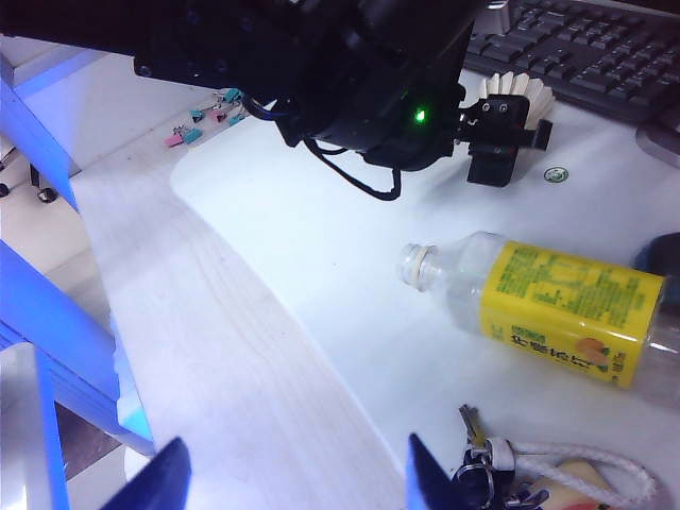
Relative to the gripper, is the bottle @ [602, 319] on the left? Reply YES or NO. -> NO
Along the approach vector, what's the offset from the TCP to the bottle (cm)? A rough figure will do. -> 14
